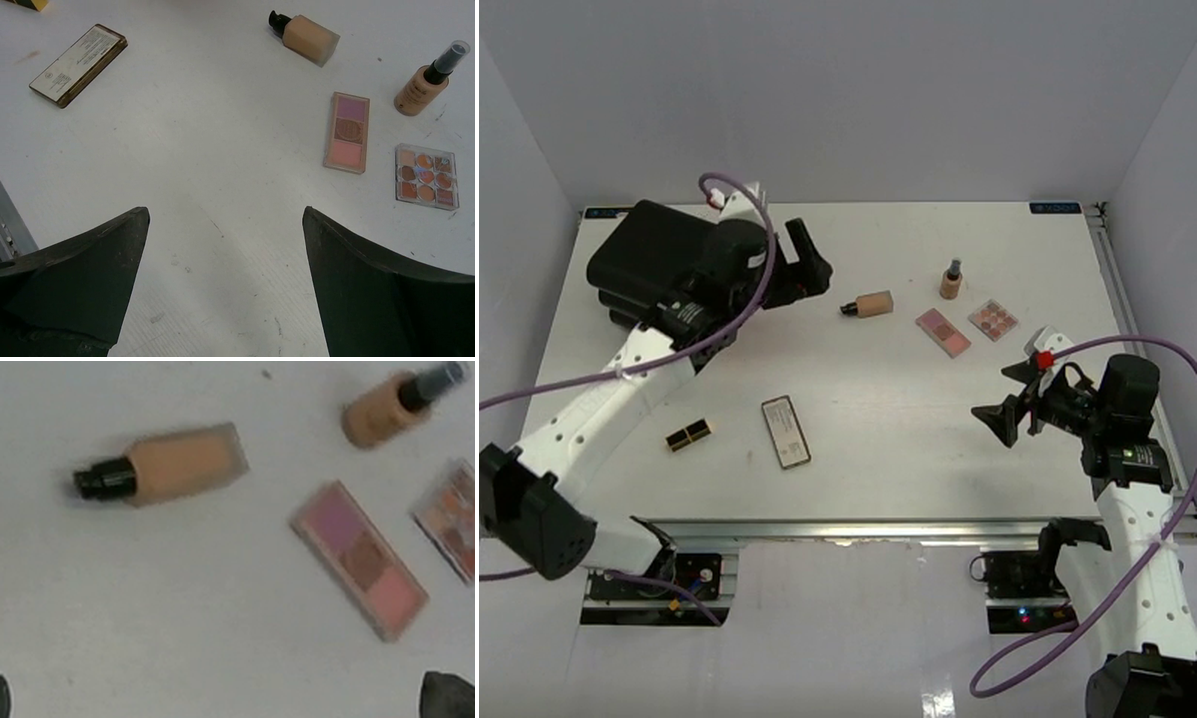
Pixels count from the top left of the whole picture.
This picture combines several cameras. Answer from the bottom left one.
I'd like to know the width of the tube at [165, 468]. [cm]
3.7 cm
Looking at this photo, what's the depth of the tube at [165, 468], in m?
0.425 m
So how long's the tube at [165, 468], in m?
0.101 m
